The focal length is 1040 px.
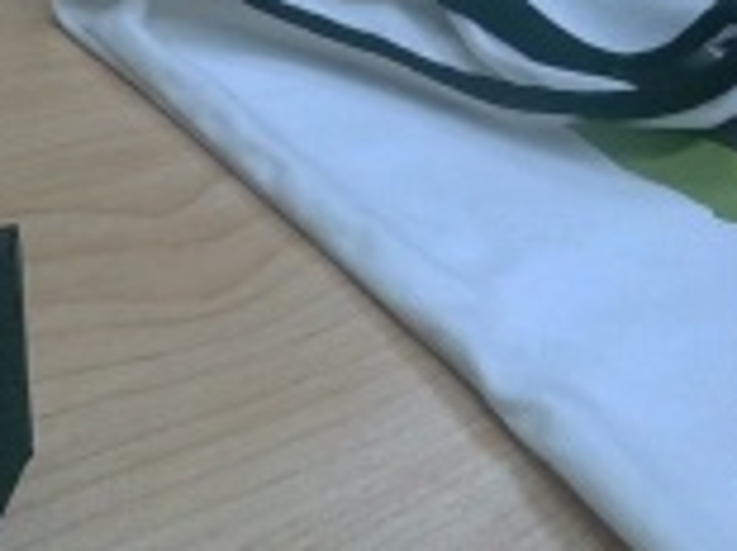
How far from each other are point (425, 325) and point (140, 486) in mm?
59

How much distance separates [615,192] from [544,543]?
0.316 ft

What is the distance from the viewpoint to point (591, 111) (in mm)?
238

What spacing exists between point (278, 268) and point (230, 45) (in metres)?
0.08

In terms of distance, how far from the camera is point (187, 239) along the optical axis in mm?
196

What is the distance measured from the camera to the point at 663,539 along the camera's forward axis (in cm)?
15.7

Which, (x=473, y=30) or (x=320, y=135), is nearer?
(x=320, y=135)

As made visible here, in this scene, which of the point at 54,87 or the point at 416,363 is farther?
the point at 54,87

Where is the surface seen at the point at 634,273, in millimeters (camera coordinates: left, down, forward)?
(-52, -1, 208)

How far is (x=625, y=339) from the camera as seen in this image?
0.19 metres

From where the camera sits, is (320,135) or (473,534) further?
(320,135)

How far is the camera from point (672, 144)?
0.25 meters

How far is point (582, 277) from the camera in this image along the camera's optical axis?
203 mm

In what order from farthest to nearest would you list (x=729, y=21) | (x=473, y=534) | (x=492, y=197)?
(x=729, y=21), (x=492, y=197), (x=473, y=534)

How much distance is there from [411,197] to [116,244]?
0.06 m

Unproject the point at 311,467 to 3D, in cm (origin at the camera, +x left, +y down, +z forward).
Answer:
(0.9, 2.9, 16.1)

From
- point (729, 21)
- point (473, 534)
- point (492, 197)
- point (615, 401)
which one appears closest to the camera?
point (473, 534)

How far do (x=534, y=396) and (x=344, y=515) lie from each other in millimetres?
39

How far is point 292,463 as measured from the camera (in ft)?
0.53

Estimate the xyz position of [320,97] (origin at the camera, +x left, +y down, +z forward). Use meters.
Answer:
(0.011, -0.042, 0.238)

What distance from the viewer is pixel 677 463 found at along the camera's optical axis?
6.69 inches

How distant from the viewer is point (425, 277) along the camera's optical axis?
0.19m

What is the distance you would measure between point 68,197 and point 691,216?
0.13 meters
